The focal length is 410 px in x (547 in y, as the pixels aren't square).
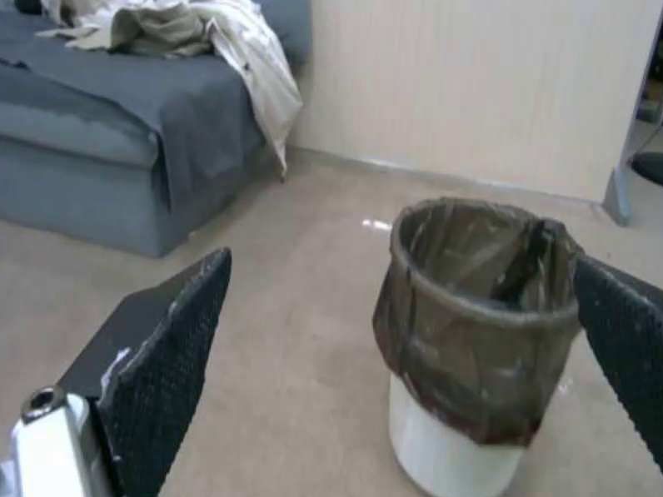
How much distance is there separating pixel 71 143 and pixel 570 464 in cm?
99.1

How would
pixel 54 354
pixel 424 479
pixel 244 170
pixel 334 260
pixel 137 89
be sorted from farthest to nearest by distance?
1. pixel 244 170
2. pixel 334 260
3. pixel 137 89
4. pixel 54 354
5. pixel 424 479

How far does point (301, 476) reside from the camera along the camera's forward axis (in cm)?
53.1

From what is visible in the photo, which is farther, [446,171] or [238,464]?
[446,171]

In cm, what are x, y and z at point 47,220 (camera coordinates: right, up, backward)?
(-63.7, 4.7, -95.3)

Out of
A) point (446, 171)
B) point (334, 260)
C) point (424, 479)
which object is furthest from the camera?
point (446, 171)

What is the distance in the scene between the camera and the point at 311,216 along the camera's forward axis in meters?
1.13

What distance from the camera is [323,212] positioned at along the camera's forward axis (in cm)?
115.2

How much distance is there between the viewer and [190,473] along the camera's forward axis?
52.8 centimetres

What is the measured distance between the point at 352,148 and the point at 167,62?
2.198ft

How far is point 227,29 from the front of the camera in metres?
1.11

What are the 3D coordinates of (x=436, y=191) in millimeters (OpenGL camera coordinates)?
(353, 140, -1353)

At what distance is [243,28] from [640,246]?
1.23 metres

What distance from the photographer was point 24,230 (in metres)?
0.95

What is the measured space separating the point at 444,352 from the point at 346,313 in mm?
383

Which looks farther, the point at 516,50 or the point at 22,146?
the point at 516,50

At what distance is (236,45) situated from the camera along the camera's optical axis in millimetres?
1096

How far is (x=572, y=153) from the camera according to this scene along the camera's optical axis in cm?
134.2

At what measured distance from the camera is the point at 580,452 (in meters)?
0.58

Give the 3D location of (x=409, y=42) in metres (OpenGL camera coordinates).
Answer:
(0.258, 0.508, -1.347)

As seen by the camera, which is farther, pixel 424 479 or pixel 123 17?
pixel 123 17

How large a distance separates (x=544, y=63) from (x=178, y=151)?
3.676 feet

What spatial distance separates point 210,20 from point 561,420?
1.06m
